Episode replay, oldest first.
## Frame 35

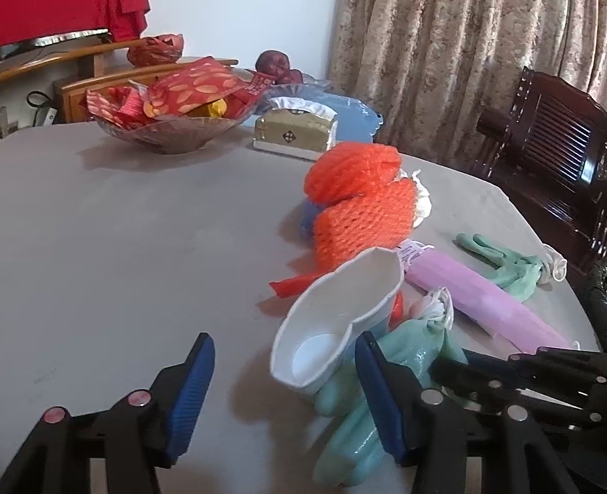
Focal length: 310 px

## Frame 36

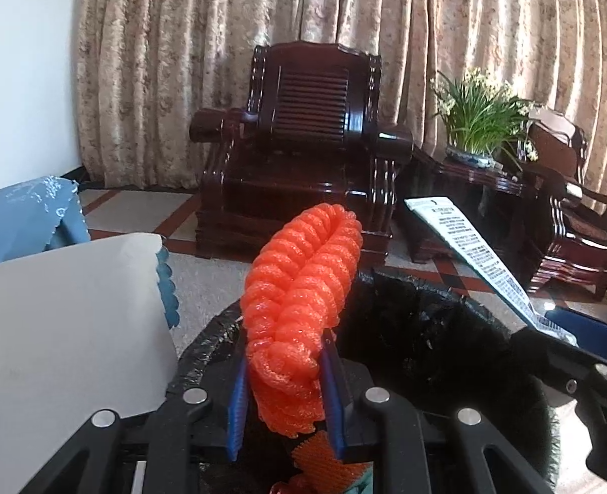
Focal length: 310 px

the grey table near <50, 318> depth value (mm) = 257
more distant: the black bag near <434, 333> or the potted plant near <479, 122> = potted plant
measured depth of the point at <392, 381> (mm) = 346
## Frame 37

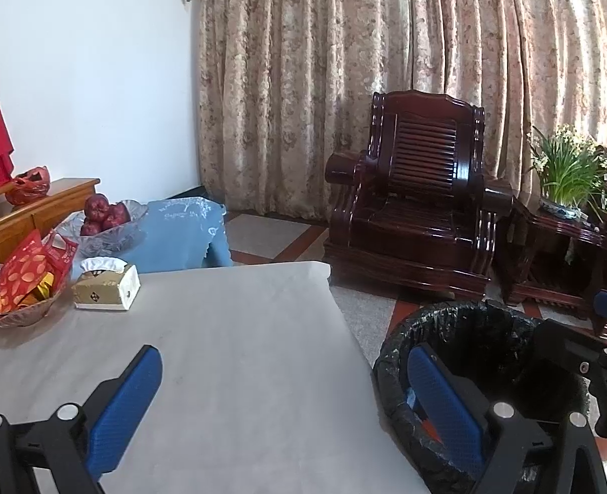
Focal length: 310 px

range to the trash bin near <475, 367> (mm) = 460
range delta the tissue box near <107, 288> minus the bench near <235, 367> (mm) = 70
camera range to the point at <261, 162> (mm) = 2230
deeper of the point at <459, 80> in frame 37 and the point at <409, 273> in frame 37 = point at <459, 80> in frame 37
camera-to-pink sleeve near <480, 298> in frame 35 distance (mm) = 224
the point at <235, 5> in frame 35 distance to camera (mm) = 1423
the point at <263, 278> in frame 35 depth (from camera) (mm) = 243
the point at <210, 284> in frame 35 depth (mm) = 229
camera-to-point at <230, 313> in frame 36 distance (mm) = 267
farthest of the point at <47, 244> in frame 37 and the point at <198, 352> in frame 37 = point at <47, 244> in frame 37
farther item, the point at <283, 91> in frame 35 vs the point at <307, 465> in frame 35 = point at <283, 91> in frame 35
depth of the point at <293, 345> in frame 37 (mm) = 428
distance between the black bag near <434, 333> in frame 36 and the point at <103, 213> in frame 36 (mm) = 1913
